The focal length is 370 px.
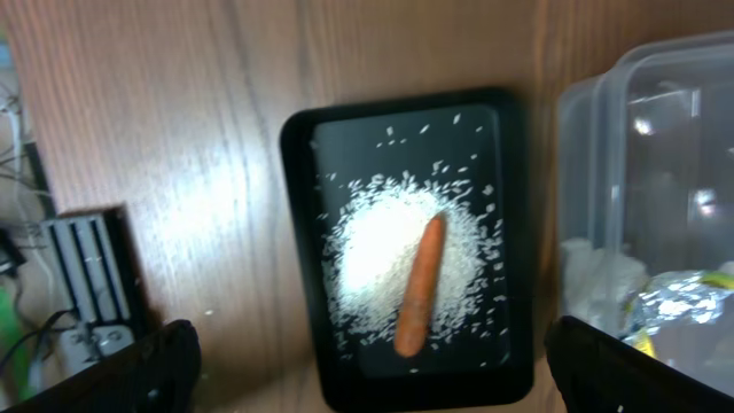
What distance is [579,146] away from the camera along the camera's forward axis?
11.37 inches

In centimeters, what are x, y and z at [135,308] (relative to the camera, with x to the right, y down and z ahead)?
(-22.5, 9.7, 35.5)

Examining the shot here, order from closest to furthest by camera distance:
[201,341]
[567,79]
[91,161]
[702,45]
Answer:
[702,45] < [567,79] < [91,161] < [201,341]

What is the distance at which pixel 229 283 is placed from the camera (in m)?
0.36

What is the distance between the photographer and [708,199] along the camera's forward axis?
323 mm

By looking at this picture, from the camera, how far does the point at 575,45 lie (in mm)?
304

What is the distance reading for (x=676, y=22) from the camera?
29.8 cm

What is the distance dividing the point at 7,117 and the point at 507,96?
464 mm

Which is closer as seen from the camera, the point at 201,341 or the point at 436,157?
the point at 436,157

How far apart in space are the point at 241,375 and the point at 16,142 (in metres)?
0.33

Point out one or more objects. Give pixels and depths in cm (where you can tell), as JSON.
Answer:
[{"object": "orange carrot", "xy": [419, 287], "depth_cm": 32.8}, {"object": "shallow black rectangular tray", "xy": [301, 230], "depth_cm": 32.7}, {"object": "clear plastic rectangular tub", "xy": [642, 149]}]

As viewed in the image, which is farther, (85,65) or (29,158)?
(29,158)

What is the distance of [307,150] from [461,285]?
0.611 feet

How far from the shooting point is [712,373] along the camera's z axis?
360 millimetres

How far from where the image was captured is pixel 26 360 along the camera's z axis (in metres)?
0.33

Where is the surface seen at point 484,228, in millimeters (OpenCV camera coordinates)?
(103, 20, 336)

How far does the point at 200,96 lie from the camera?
325 millimetres

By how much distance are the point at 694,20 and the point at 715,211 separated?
163 mm
